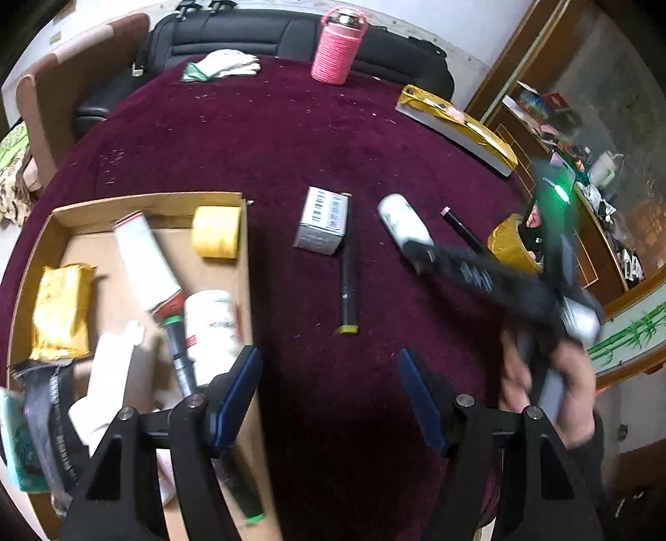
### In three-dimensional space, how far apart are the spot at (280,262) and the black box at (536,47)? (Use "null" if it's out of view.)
null

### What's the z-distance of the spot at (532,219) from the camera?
Around 25.8 cm

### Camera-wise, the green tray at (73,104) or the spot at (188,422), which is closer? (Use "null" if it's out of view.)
null

